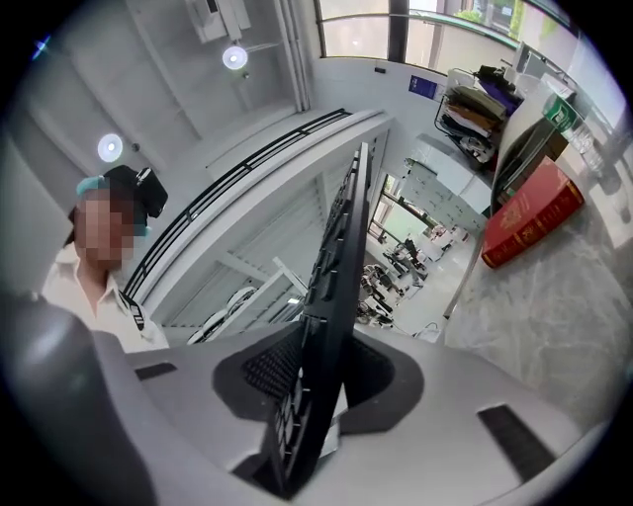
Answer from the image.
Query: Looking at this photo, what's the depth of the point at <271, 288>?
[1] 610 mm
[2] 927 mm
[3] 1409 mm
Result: 3
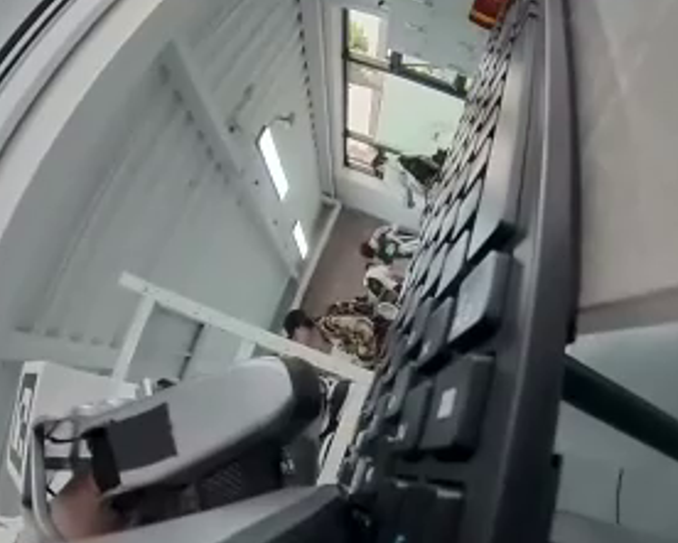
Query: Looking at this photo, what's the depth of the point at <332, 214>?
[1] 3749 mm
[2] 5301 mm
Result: 2
